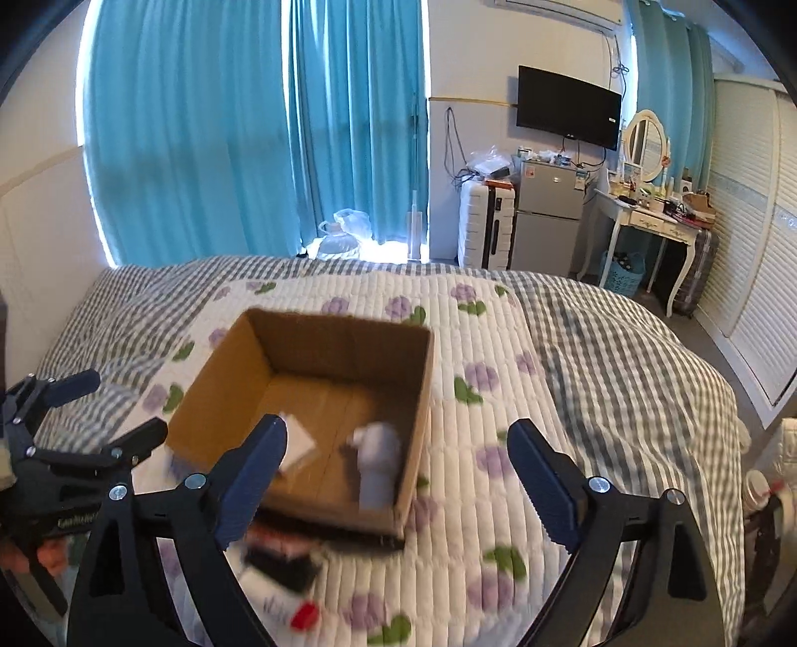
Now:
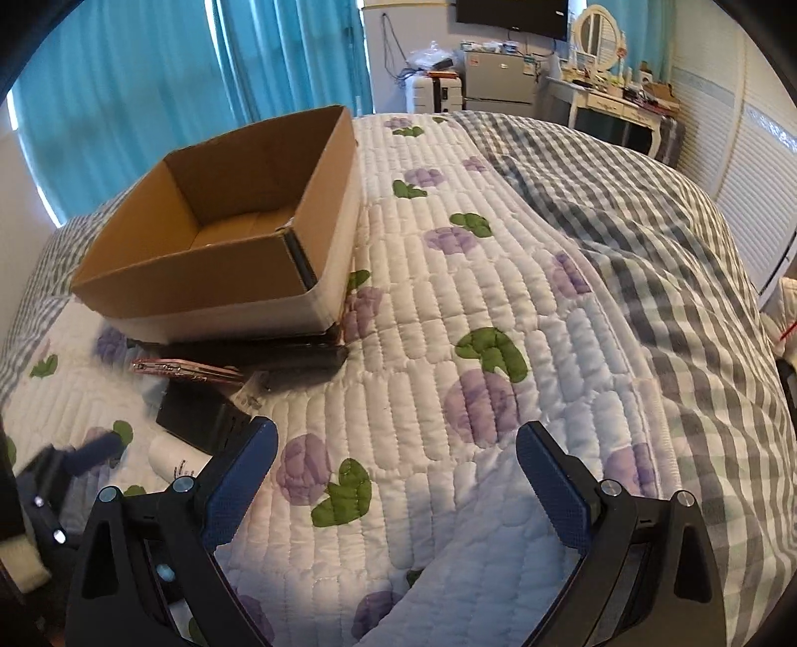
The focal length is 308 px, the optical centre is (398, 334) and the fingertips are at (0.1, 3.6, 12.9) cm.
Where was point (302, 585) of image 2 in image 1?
out of view
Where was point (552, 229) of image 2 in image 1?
[575, 449]
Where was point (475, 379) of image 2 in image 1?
[491, 576]
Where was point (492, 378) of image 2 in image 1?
[502, 575]
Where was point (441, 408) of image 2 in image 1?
[465, 590]
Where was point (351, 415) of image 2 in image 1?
[404, 587]
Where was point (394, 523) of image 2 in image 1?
out of view
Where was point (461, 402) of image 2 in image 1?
[479, 589]
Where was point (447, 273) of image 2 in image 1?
[488, 498]
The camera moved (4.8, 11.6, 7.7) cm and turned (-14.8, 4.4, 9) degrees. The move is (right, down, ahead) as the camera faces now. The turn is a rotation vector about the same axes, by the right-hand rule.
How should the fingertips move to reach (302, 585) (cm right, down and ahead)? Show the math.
In image 1: out of view, so can't triangulate
Estimated depth ≈ 12.2 cm
Right of the camera ≈ -5.4 cm
Down from the camera ≈ 14.0 cm
From the fingertips = (right, down, depth) - fingertips = (-5.4, 14.0, 12.2) - (0.1, 3.6, 12.9) = (-5.5, 10.4, -0.7) cm
Between the fingers? no
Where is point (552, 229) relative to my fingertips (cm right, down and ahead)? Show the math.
In image 1: (575, 449)
Lens distortion: too large to triangulate
Estimated depth ≈ 21.6 cm
Right of the camera ≈ 12.4 cm
Down from the camera ≈ -8.5 cm
From the fingertips = (right, down, depth) - fingertips = (12.4, -8.5, 21.6) - (0.1, 3.6, 12.9) = (12.3, -12.1, 8.7) cm
Between the fingers? no
